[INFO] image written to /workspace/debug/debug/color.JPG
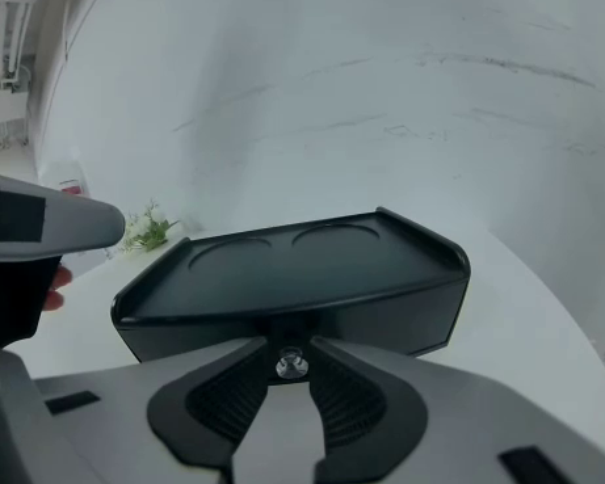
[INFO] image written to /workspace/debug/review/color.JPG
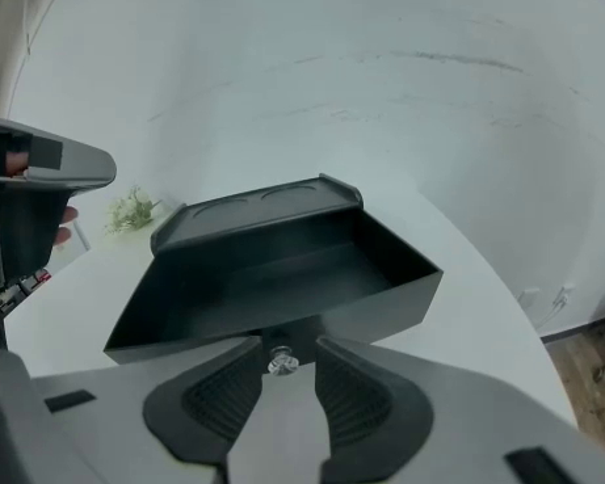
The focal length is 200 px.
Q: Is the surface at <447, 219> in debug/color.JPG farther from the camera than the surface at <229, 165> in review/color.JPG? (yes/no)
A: No.
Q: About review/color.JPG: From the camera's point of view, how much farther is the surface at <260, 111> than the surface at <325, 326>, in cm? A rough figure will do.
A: 27
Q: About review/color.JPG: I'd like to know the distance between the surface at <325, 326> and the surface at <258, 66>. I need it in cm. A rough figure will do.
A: 49
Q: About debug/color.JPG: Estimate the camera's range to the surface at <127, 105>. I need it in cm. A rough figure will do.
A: 43
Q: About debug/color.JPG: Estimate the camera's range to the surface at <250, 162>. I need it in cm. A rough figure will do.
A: 39
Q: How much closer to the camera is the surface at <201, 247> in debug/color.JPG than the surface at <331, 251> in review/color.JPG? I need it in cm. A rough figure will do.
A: 3
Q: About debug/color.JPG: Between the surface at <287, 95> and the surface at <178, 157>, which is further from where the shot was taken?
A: surface at <178, 157>
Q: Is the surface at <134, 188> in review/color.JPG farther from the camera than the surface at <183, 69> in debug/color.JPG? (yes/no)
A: Yes.
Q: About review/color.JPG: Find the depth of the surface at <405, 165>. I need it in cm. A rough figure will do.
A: 39
